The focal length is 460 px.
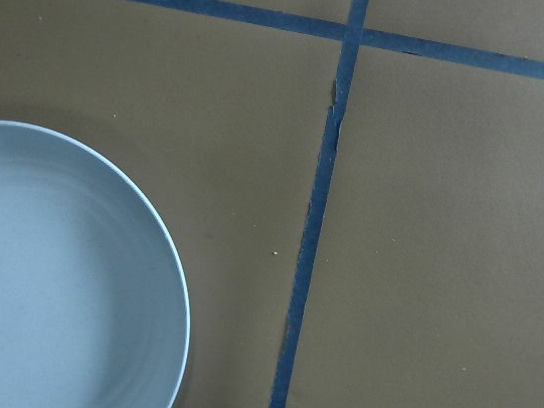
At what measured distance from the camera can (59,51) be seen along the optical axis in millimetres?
291

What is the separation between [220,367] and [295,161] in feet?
0.455

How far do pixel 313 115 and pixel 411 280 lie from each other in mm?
120

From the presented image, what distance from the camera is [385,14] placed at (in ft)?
0.916

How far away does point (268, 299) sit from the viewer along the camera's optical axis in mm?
293

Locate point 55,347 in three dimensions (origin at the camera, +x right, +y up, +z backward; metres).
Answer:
(-0.136, -0.090, -0.297)

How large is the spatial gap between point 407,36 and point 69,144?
211 mm

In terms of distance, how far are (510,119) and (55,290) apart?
300mm

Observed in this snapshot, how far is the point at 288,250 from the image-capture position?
291mm

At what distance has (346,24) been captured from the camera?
281 mm

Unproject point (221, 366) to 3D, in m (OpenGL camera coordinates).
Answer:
(-0.032, -0.103, -0.297)

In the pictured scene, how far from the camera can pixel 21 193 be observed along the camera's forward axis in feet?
0.953

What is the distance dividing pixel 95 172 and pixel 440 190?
0.210 meters

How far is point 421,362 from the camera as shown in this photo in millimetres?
290

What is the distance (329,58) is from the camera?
28.2 cm

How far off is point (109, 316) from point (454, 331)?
215 millimetres

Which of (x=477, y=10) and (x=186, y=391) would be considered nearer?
(x=477, y=10)

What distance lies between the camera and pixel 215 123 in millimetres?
288

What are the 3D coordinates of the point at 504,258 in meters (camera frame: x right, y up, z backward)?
(0.143, -0.034, -0.284)
